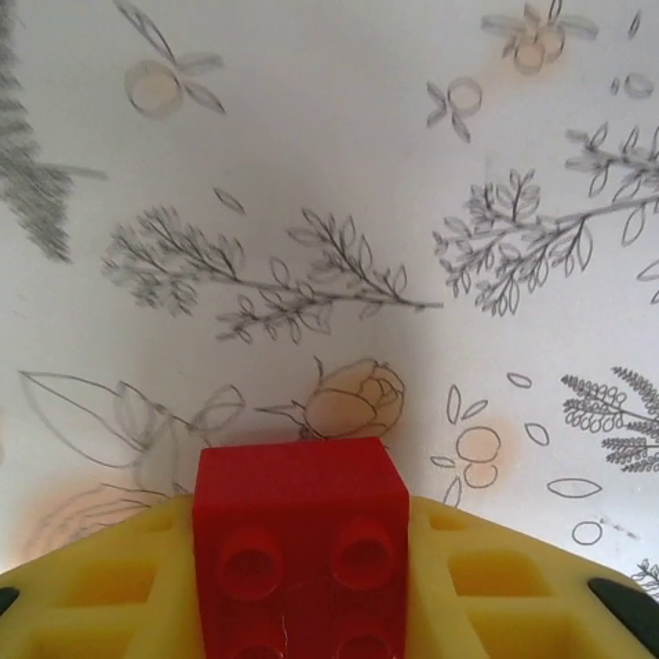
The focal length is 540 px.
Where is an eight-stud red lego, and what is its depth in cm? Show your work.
Pixel: (301, 521)
Endpoints: (195, 548), (407, 548)
Span in pixels = 407 - 195 = 212 px
Actual span ≈ 3.0 cm
Distance from the camera = focal length * actual span / span in pixels = 540 * 3.0 / 212 = 7.6 cm
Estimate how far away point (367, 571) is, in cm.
7.7
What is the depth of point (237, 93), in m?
0.089
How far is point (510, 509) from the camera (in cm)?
10.8
